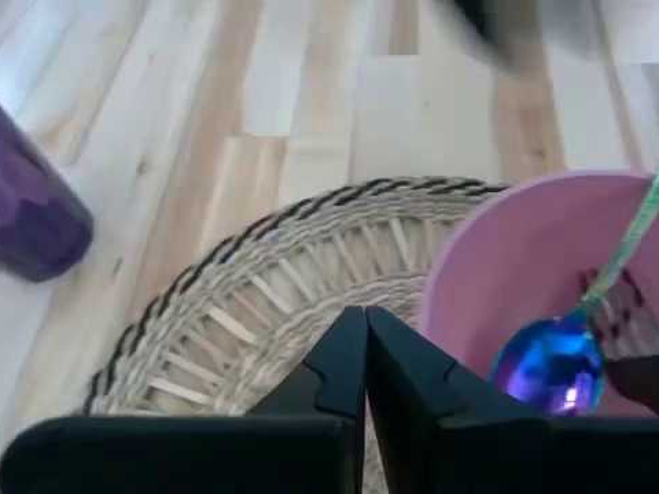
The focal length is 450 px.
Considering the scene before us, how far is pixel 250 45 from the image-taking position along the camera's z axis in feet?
1.203

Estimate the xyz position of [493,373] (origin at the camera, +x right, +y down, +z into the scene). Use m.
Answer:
(0.071, 0.055, 0.193)

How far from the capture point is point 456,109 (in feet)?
1.006

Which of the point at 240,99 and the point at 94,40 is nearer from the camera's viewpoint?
the point at 240,99

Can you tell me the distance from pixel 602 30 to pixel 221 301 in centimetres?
33.3

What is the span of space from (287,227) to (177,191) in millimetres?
87

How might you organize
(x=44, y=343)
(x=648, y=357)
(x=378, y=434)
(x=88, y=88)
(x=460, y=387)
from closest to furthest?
(x=460, y=387) → (x=378, y=434) → (x=648, y=357) → (x=44, y=343) → (x=88, y=88)

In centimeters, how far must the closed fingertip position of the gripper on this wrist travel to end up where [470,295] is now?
9.6

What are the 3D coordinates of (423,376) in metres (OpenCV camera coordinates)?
(0.015, 0.020, 0.069)

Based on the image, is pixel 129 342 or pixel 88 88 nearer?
pixel 129 342

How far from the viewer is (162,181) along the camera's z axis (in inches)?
12.04

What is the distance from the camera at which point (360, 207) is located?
0.272 meters

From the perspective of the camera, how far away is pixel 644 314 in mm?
193

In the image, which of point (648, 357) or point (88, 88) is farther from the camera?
point (88, 88)

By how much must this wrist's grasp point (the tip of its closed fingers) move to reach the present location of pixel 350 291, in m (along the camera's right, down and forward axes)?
(0.003, 0.005, 0.138)

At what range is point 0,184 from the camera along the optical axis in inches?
8.60

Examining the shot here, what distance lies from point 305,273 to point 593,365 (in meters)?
0.147

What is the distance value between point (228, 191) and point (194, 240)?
0.134ft

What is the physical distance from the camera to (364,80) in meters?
0.331

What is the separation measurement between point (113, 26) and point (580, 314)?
440 mm

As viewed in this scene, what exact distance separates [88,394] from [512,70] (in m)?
0.342

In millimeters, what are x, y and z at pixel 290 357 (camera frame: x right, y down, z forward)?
(-21, 58, 232)

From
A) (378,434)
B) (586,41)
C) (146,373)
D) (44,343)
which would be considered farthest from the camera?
(586,41)

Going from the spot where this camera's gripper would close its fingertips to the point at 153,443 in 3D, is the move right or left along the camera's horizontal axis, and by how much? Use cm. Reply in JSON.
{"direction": "left", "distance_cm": 2.3}

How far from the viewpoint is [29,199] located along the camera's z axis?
0.237 m

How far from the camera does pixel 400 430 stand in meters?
0.074

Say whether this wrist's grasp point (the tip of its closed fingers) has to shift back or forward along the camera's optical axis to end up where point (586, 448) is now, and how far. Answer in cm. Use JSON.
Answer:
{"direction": "back", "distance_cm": 7.4}
